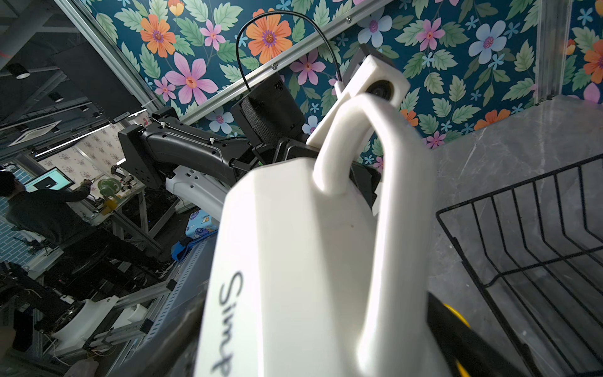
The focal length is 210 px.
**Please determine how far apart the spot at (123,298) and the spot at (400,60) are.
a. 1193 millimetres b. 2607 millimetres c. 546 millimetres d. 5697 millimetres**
a

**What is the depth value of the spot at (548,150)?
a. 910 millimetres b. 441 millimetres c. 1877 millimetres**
b

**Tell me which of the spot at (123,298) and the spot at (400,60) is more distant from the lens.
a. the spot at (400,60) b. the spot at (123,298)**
b

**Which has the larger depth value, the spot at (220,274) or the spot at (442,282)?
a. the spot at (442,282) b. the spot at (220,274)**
a

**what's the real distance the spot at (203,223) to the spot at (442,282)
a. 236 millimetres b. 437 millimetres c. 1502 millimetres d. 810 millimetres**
d

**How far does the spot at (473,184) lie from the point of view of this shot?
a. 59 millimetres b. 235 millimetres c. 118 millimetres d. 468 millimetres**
d

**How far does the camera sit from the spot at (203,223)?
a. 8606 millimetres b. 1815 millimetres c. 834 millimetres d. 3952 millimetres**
c

